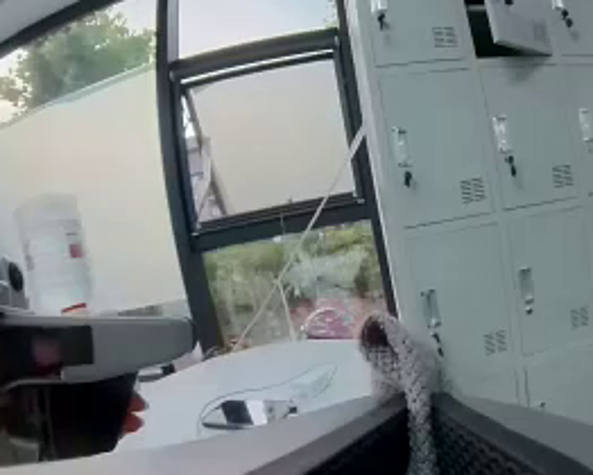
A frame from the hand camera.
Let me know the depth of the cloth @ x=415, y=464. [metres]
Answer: About 0.092 m from the camera.
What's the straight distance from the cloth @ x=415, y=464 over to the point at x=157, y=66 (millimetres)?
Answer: I'd say 1993 mm.
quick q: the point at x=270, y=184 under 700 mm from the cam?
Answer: No
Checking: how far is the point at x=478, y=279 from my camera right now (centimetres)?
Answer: The point at x=478, y=279 sits about 82.7 cm away.
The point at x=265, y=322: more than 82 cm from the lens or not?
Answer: Yes
